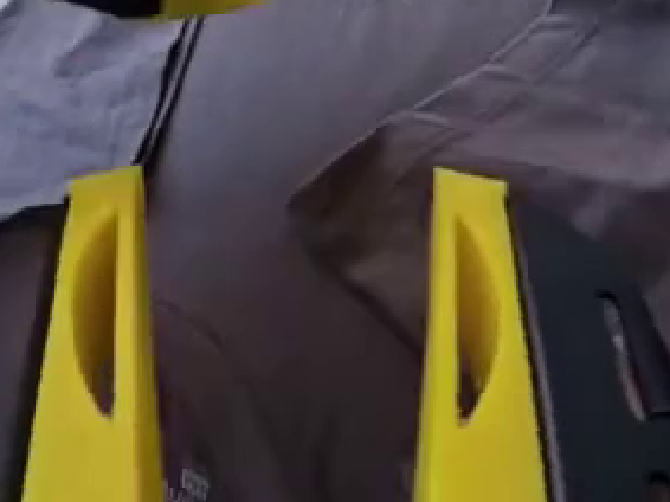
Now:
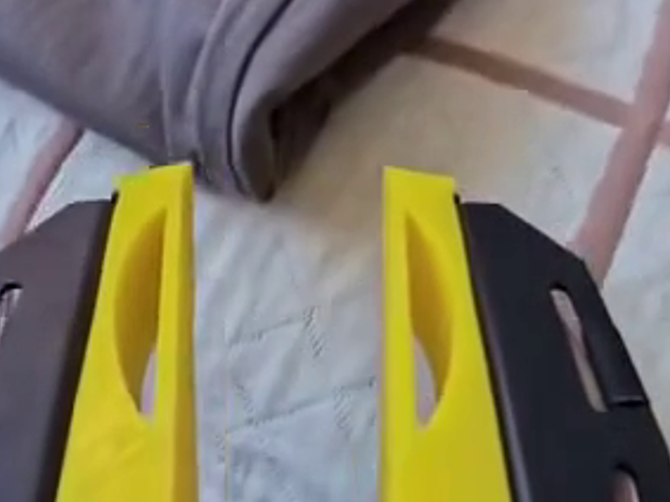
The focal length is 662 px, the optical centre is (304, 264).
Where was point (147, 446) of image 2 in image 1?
moved
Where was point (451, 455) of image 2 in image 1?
moved
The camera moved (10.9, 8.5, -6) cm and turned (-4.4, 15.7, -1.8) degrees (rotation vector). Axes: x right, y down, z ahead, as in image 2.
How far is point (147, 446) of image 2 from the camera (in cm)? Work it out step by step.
In image 1: it moved, so can't triangulate
Depth ≈ 7.3 cm
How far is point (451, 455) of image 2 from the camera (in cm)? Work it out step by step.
In image 1: it moved, so can't triangulate
Depth ≈ 7.3 cm
